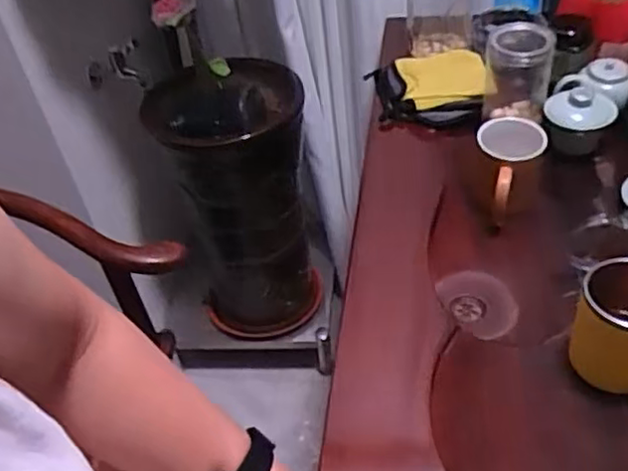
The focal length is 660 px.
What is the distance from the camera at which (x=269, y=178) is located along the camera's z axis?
1.240 m

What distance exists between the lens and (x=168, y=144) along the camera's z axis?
1.125 m

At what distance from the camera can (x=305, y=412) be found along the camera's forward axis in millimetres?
1616

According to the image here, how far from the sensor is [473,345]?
68.2 centimetres

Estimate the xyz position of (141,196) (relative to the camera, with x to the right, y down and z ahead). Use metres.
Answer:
(-0.321, -0.073, 1.240)

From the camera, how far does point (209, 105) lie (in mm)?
1232

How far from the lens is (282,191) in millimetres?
1264

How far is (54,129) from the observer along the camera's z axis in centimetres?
116.6

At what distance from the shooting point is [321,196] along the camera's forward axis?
5.183ft

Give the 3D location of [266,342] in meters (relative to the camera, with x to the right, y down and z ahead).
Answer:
(-0.108, 0.244, 1.508)

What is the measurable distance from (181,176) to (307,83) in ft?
1.319

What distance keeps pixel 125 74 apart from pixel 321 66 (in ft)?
1.331

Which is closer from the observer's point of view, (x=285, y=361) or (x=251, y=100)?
(x=251, y=100)

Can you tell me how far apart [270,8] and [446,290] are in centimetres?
80.0

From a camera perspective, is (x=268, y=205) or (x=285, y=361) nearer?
(x=268, y=205)

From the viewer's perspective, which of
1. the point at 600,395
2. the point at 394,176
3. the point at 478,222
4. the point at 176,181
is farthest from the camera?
the point at 394,176

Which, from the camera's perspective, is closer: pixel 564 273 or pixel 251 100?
pixel 564 273

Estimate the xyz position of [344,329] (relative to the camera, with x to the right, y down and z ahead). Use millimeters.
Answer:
(81, 252, 1767)

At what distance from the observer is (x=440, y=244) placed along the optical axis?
0.922 metres

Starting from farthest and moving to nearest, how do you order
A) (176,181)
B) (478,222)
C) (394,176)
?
(394,176) > (176,181) > (478,222)

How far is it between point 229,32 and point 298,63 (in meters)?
0.158

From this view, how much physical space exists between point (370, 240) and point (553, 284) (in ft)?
2.988

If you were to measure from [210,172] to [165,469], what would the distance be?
0.806 metres
